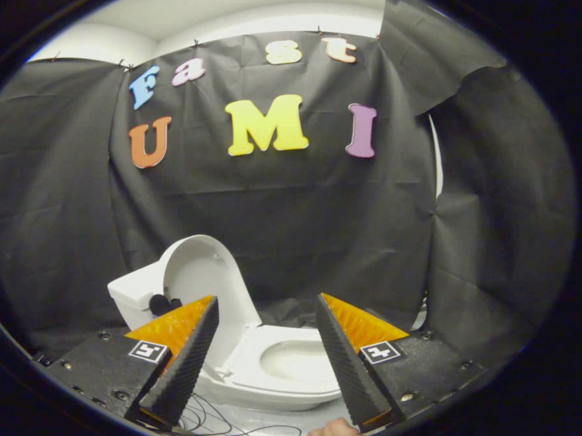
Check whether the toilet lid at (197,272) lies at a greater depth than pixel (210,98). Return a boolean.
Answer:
false
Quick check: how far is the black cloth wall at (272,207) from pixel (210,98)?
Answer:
Somewhere around 0.793 meters.
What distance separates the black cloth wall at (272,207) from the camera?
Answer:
1.052 meters or so.
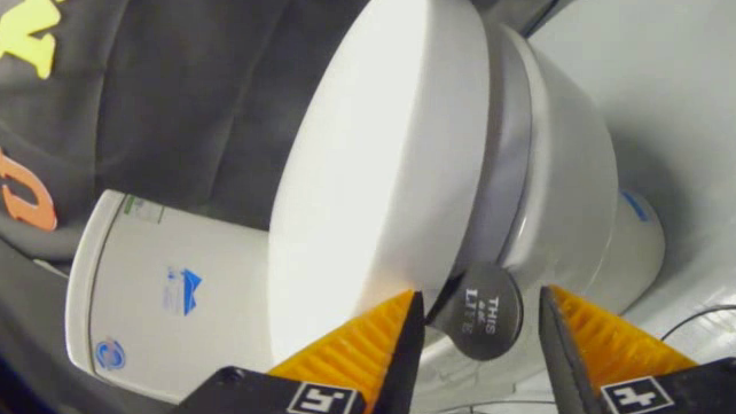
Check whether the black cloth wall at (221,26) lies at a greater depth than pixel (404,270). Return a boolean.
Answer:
true
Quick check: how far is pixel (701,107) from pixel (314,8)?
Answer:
Somewhere around 0.871 meters.
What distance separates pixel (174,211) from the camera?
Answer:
0.551 meters or so.
